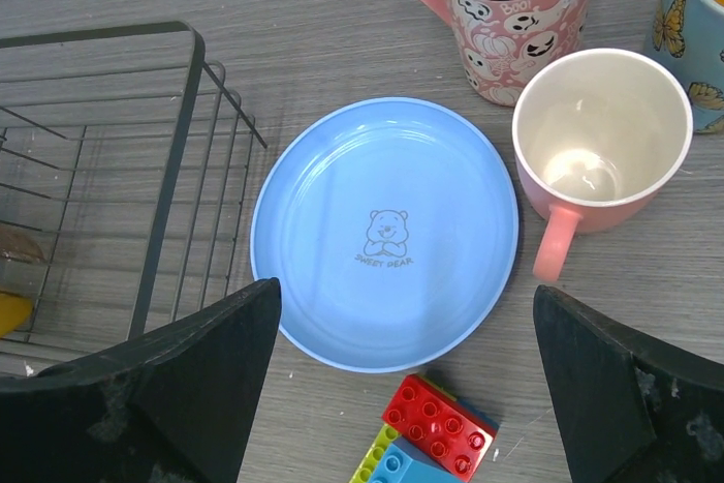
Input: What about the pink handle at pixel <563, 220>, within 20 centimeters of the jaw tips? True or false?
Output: True.
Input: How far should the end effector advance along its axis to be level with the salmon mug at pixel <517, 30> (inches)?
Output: Roughly 7 inches.
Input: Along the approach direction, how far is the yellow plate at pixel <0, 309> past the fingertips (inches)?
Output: Roughly 4 inches.
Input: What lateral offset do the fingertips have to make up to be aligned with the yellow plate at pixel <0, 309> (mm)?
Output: Left: 345 millimeters.
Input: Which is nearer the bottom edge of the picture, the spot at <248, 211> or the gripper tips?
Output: The gripper tips.
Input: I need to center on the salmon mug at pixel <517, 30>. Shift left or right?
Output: Right.
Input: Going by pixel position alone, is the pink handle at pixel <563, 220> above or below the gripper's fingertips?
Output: Above.
